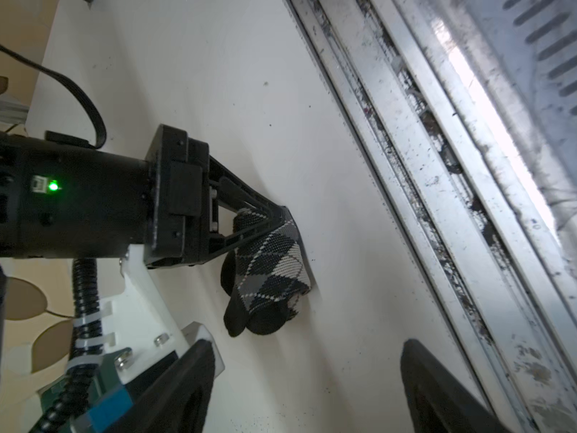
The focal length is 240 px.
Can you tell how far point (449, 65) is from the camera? Roughly 144 millimetres.
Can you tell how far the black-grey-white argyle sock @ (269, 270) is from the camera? Roughly 184 millimetres.
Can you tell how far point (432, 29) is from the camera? Roughly 147 millimetres.
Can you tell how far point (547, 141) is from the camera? Roughly 120 millimetres.
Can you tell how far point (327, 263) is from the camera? Roughly 210 millimetres.
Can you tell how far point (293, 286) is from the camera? Roughly 186 millimetres.
